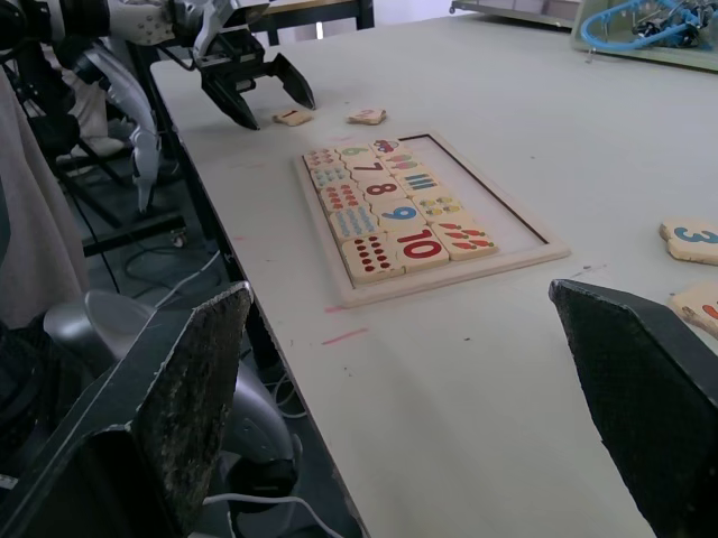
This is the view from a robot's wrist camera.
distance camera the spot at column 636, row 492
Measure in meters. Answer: Somewhere near 0.073 m.
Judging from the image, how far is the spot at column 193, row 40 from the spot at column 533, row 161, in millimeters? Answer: They're about 367 mm apart.
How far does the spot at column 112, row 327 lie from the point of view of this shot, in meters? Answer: Looks like 0.408 m.
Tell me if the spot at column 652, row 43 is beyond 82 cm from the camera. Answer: No.
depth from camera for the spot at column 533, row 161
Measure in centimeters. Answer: It's roughly 32.9 cm from the lens.
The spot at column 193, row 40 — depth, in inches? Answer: Around 17.9 in.
